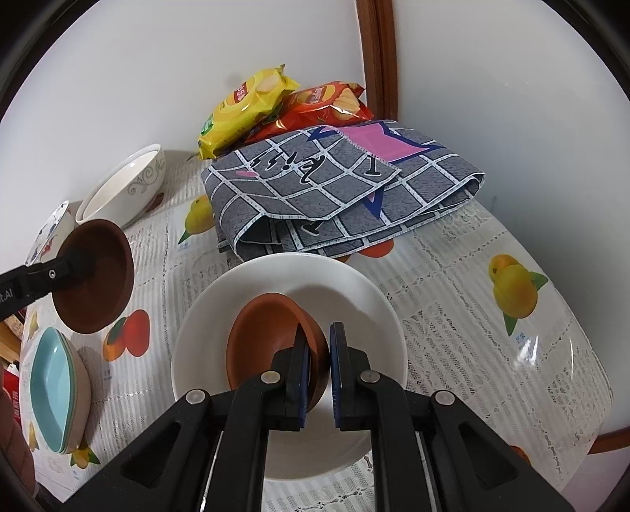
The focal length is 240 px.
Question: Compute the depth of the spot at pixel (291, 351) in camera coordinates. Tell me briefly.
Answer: The spot at pixel (291, 351) sits 96mm from the camera.

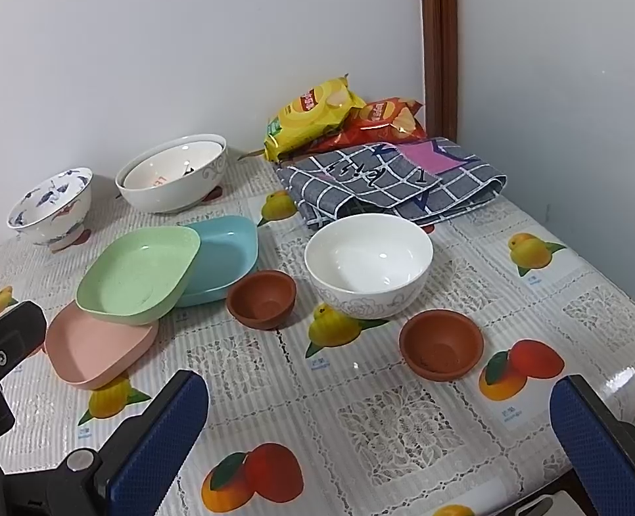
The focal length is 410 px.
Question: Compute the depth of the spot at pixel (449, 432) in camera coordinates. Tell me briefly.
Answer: The spot at pixel (449, 432) sits 283mm from the camera.

